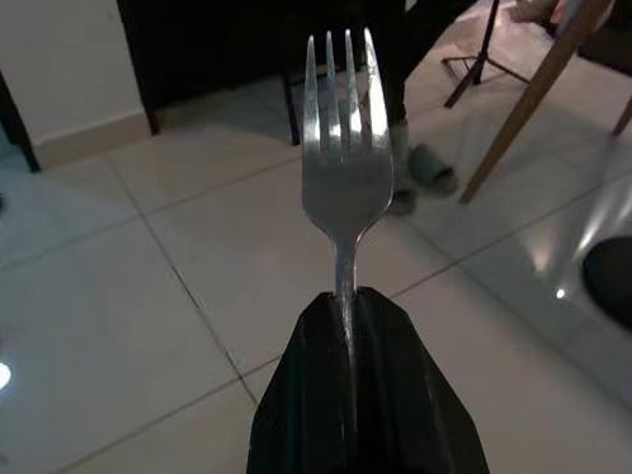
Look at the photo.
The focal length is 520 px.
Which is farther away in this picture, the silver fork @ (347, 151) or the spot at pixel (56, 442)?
The spot at pixel (56, 442).
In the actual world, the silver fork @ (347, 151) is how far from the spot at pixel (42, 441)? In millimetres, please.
Around 922 mm.
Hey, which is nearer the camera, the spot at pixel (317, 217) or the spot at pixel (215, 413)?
The spot at pixel (317, 217).
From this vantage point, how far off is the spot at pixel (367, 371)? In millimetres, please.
Around 79 mm.
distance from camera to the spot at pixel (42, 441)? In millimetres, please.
Around 839 mm.
